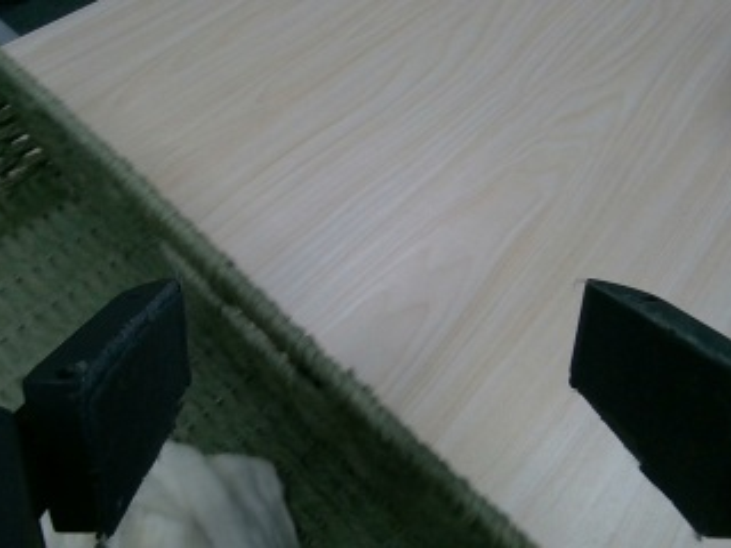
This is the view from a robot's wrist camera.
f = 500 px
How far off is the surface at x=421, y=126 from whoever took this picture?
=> 13.5 inches
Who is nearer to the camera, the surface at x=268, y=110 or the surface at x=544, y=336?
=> the surface at x=544, y=336
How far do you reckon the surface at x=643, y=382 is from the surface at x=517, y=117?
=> 12.1 inches
